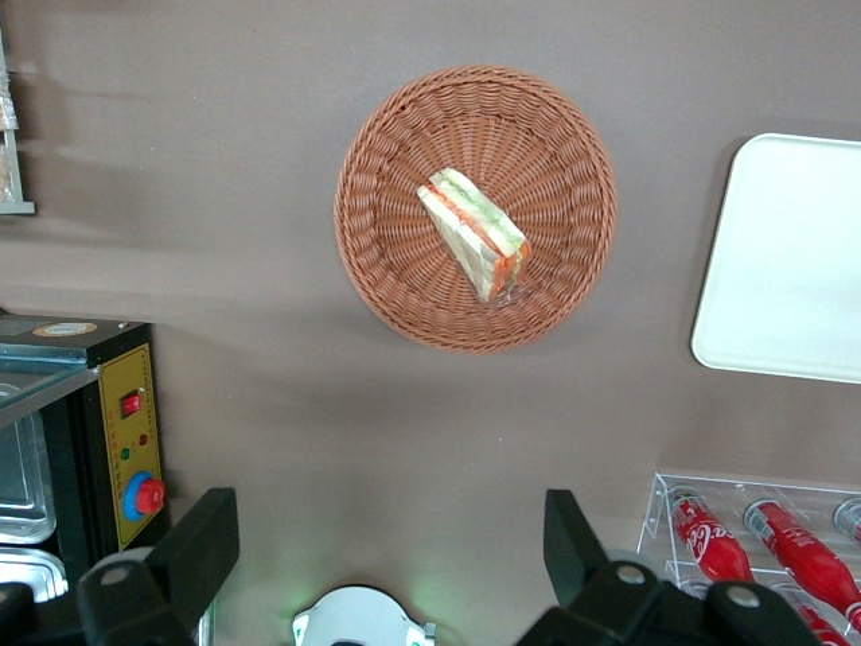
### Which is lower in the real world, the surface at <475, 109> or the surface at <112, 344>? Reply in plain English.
The surface at <475, 109> is lower.

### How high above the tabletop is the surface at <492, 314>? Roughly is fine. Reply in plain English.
Its height is 21 mm.

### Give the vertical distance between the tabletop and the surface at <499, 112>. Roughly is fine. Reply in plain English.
Its height is 17 mm.

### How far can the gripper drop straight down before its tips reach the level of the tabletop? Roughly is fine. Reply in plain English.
The drop is 464 mm.

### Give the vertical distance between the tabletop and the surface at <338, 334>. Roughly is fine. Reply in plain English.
Its height is 0 mm.

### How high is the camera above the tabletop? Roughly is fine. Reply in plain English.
The camera is at 609 mm.

